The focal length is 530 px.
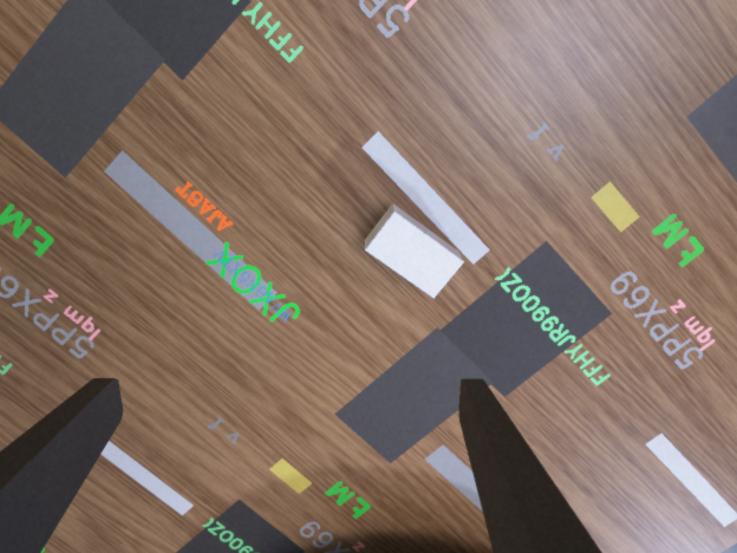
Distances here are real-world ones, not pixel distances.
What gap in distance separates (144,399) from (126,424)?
0.060 ft

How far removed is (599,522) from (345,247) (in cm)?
20.5

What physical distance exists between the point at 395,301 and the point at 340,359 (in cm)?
4.0

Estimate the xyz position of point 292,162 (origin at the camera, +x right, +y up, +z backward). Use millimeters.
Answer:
(-33, 49, -227)

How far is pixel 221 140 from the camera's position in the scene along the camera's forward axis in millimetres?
224

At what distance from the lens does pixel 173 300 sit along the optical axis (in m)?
0.249

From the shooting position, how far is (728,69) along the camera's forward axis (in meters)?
0.215

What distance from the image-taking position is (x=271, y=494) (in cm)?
28.6

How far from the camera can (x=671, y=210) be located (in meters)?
0.235

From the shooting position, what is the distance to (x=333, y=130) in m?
0.223

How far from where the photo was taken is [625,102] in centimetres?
21.9

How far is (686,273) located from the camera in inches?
9.64

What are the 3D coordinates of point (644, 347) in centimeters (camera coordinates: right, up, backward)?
(13.1, -3.4, -25.7)

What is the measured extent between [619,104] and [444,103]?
7.2 centimetres
